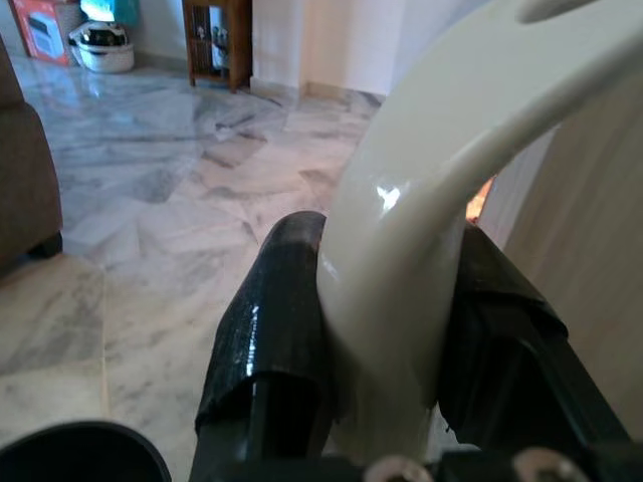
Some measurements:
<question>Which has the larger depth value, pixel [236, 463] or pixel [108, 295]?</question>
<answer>Pixel [108, 295].</answer>
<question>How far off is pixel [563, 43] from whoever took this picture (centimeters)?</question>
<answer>7.0 centimetres.</answer>
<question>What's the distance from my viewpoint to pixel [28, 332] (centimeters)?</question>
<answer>101.8 centimetres.</answer>
